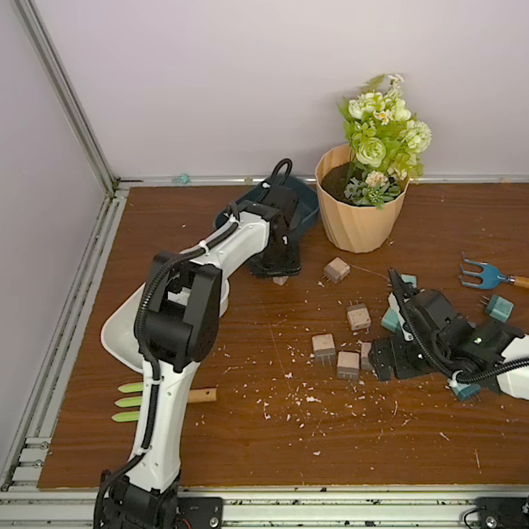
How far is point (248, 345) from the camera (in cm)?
95.1
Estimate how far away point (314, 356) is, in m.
0.914
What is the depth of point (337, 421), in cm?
85.3
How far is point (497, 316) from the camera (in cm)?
96.8
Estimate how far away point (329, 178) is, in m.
1.070
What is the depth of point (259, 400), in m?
0.877
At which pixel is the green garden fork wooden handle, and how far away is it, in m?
(196, 396), 0.865 m
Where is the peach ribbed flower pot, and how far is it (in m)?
(354, 227), 0.991 m
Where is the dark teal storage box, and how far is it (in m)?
(306, 196), 1.127 m
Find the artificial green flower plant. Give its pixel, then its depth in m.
(388, 142), 0.921 m
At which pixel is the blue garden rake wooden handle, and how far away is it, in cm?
(491, 276), 104.7 cm
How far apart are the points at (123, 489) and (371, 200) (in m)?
0.631
